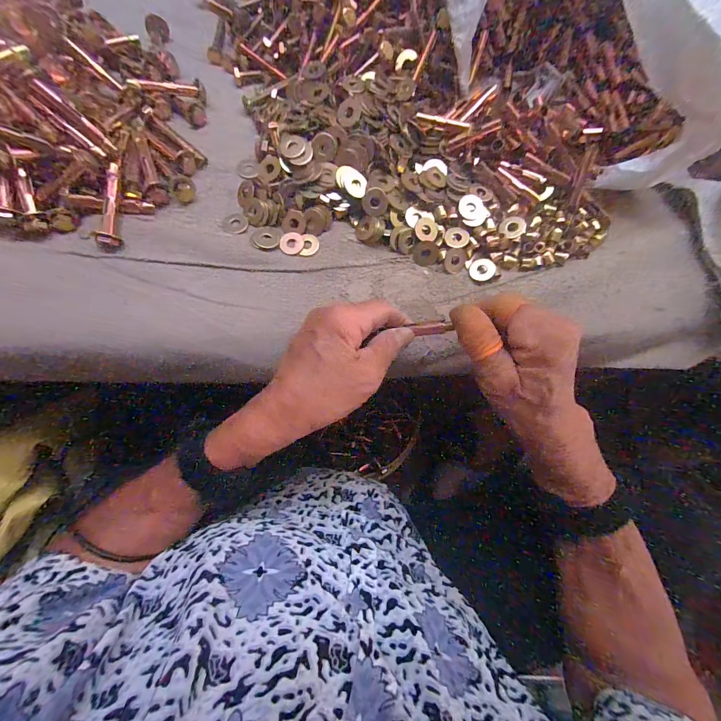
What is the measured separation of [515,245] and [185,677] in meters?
0.349

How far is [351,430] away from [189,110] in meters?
0.334

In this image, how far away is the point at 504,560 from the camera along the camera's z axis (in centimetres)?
28.4

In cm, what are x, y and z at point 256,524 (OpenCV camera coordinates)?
(-7.3, 11.6, 23.4)

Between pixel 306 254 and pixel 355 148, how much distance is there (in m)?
0.093

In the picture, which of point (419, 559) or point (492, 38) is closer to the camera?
point (419, 559)

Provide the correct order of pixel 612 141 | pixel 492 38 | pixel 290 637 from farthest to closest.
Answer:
pixel 492 38 > pixel 612 141 > pixel 290 637

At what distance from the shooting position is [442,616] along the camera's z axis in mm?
232

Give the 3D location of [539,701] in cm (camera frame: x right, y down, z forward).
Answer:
(12.1, 23.1, 22.4)

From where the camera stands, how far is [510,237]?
0.286 meters

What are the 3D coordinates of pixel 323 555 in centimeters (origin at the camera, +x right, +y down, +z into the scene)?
(-2.6, 13.5, 22.9)

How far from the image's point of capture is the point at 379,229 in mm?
282

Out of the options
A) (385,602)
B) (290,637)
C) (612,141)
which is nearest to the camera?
(290,637)

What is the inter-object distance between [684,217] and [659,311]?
0.282ft

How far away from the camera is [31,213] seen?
24.9 centimetres

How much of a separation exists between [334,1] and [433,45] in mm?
94

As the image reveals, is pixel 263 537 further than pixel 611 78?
No

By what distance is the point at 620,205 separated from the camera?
301 millimetres

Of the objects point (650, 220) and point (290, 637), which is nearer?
point (290, 637)

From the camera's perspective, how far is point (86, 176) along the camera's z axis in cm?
25.7

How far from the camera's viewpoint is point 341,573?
22.3 cm

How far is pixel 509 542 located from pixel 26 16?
586 millimetres

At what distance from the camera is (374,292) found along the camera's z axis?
27.9 cm
